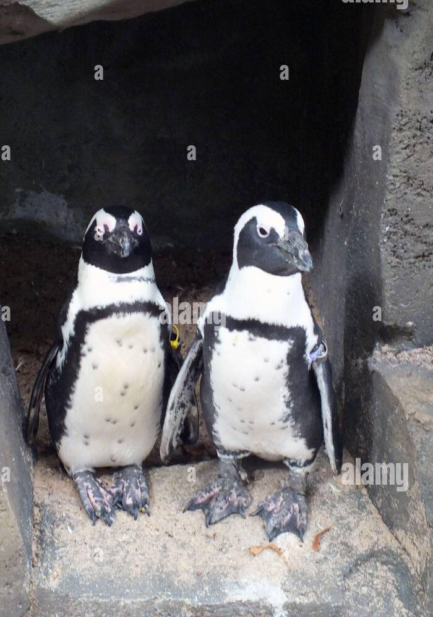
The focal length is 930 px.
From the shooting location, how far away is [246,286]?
10.2ft

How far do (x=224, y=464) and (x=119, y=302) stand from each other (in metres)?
0.73

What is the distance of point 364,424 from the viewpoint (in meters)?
3.34

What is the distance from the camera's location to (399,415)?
9.92 ft

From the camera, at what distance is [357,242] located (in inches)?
133

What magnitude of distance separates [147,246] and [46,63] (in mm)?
1607

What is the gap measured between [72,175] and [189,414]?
1576mm

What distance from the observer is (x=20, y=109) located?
14.8 ft

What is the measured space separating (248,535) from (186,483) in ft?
1.29

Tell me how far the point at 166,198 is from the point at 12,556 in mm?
2342

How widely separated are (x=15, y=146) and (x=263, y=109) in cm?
121

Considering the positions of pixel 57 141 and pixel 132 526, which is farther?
pixel 57 141

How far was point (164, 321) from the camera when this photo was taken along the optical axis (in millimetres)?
3403

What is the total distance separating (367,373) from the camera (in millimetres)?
3274

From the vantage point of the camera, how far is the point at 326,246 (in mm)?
3898

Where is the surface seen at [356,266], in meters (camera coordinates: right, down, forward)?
(0.51, -0.15, 3.40)

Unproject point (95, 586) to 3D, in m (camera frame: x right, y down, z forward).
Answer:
(-0.38, 0.88, 2.93)

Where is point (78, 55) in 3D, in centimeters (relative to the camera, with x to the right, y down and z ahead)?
(-65, -120, 446)

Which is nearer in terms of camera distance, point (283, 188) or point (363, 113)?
point (363, 113)

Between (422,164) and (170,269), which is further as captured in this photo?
(170,269)

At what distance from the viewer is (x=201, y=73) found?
454 centimetres
